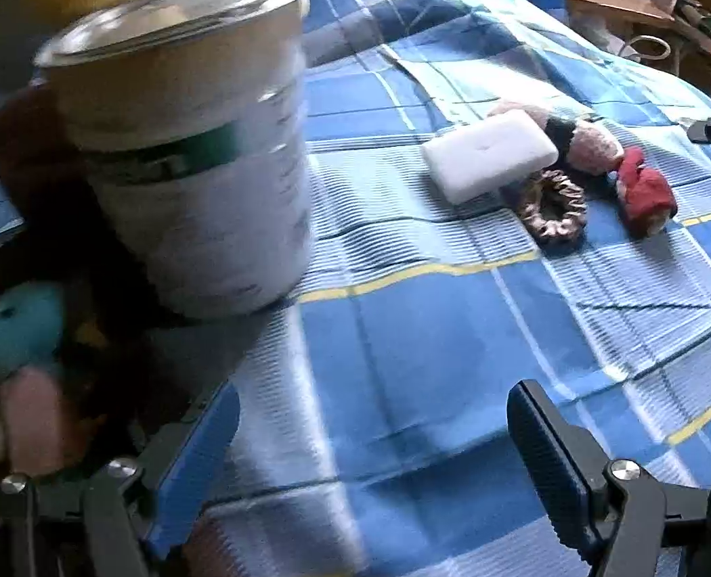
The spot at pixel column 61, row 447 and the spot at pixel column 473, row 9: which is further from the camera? the spot at pixel column 473, row 9
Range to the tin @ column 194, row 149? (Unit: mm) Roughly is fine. 148 mm
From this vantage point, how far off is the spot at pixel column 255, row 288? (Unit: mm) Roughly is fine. 226 mm
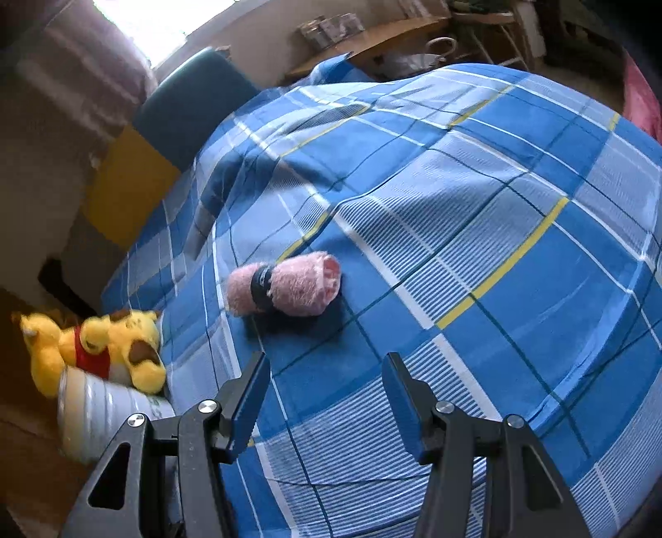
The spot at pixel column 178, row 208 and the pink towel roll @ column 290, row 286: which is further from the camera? the spot at pixel column 178, row 208
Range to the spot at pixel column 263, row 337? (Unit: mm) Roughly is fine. 243 mm
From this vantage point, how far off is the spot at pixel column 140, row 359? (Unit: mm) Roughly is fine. 274 mm
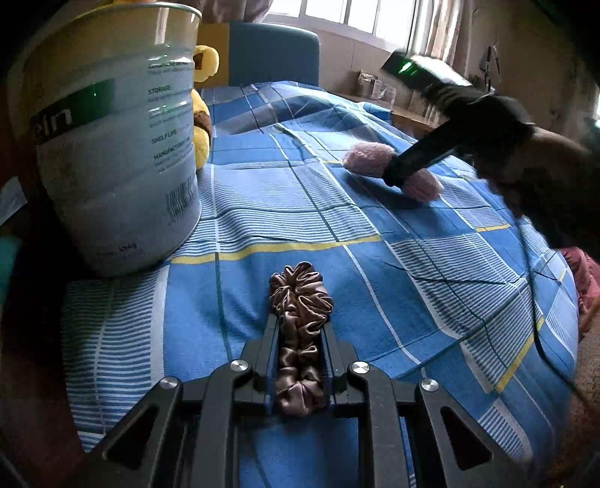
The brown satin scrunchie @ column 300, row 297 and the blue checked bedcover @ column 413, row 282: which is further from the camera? the blue checked bedcover
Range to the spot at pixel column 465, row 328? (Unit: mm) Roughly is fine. 129 mm
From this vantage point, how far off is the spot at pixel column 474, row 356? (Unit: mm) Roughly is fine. 113 mm
